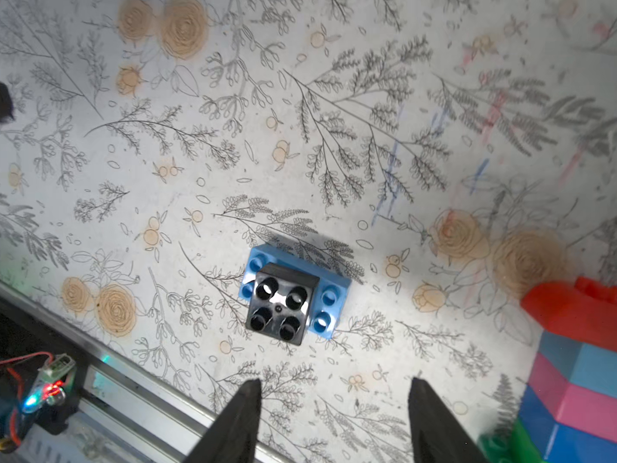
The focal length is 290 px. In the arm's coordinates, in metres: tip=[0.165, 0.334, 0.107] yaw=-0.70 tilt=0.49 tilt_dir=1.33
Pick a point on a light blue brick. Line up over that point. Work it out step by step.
Light blue brick: pixel (603, 371)
Going straight down, the gripper lands at: (368, 311)
Error right in the image ~ 0.110 m
Error up in the image ~ -0.008 m
Image right, in the arm's axes = (cos(yaw), sin(yaw)) = (cos(-0.70), sin(-0.70)) = (0.765, -0.644)
Image up, in the arm's axes = (-sin(yaw), cos(yaw)) = (0.644, 0.765)
Move = error right * image right + error up * image up = 0.110 * (0.765, -0.644) + (-0.008) * (0.644, 0.765) = (0.079, -0.077) m
Goal = tip + move = (0.165, 0.334) + (0.079, -0.077) = (0.244, 0.257) m
Length of the move = sqrt(0.079**2 + (-0.077)**2) = 0.110 m
Already lined up (within 0.02 m)? 0.110 >= 0.02, so no
